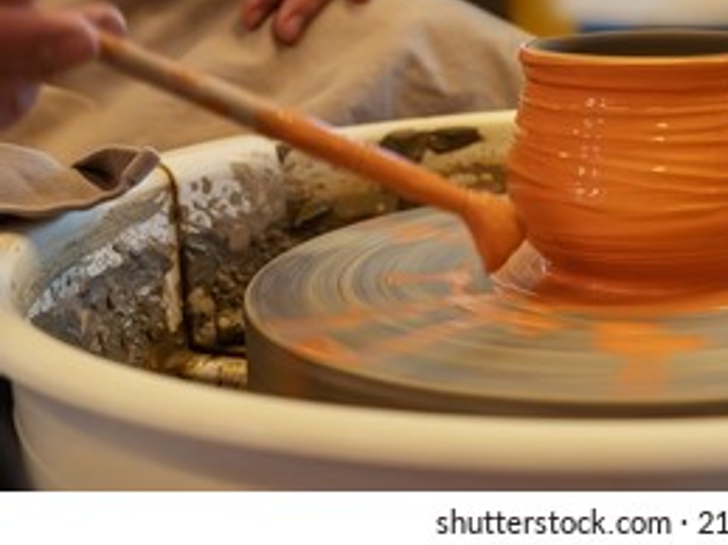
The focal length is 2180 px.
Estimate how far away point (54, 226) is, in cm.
83.3
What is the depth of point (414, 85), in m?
1.053
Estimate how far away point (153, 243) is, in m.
0.919
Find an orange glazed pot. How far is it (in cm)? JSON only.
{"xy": [659, 161], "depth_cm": 80.7}
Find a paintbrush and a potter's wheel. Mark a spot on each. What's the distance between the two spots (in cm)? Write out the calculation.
Paintbrush: at (324, 144), depth: about 79.5 cm
Potter's wheel: at (667, 355), depth: about 77.9 cm
Difference across the image: about 14.6 cm
Depth difference = 79.5 - 77.9 = 1.6 cm
Distance = sqrt(difference across the image^2 + depth difference^2) = sqrt(14.6^2 + 1.6^2) = 14.7 cm
